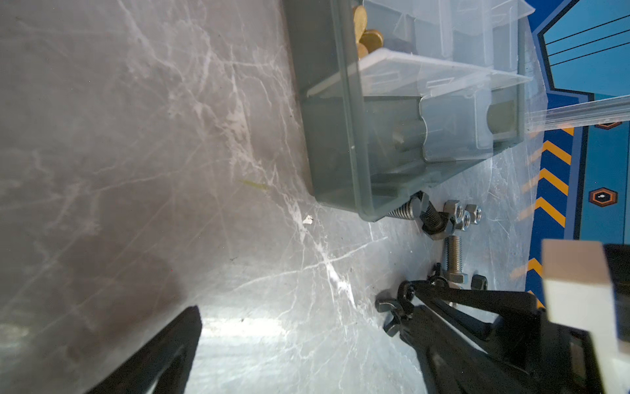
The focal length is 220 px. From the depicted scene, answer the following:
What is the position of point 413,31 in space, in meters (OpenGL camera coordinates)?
(0.067, 0.095, -0.139)

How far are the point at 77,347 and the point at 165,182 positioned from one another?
0.218 ft

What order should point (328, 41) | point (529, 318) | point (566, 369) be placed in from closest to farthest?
point (328, 41), point (566, 369), point (529, 318)

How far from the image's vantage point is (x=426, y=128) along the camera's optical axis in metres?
0.215

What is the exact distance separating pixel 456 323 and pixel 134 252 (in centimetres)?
24.2

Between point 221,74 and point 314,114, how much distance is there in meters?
0.051

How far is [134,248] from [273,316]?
0.082 metres

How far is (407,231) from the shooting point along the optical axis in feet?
0.714

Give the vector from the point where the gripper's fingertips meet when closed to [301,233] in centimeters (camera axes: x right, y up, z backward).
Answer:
(-0.4, 2.7, -4.9)

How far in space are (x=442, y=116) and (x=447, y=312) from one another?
0.165 metres

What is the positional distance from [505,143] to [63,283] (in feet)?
1.170

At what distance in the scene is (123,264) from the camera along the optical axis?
0.092 metres

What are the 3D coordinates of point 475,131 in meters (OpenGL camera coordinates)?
(0.140, 0.048, -0.183)

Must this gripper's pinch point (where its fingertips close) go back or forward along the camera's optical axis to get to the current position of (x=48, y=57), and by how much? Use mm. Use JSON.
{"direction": "back", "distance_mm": 17}

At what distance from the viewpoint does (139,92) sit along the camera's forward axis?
0.302 feet

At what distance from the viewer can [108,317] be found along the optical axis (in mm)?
90

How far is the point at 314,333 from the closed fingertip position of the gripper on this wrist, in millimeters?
72

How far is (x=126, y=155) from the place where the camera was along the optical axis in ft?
0.297

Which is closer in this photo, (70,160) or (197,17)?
(70,160)

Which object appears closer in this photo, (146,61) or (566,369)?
(146,61)

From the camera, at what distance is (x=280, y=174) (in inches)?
5.21

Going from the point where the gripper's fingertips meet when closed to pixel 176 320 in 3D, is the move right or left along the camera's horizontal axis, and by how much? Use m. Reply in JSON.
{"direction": "left", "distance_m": 0.049}

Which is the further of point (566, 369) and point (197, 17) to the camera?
point (566, 369)

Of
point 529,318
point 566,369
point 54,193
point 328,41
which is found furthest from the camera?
point 529,318

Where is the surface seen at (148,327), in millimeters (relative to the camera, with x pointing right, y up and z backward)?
(-70, -56, -98)

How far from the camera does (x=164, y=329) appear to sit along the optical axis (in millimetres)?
78

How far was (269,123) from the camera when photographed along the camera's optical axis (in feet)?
0.416
